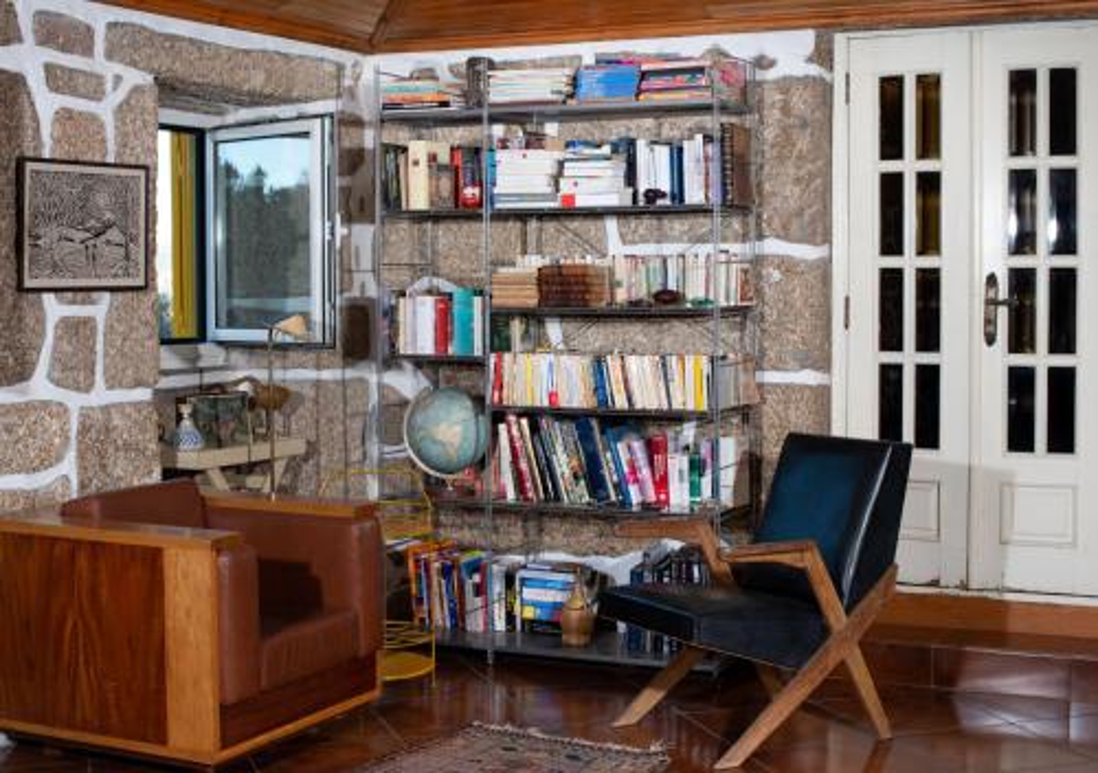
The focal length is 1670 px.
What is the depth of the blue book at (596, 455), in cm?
624.6
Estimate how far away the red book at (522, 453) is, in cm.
632.0
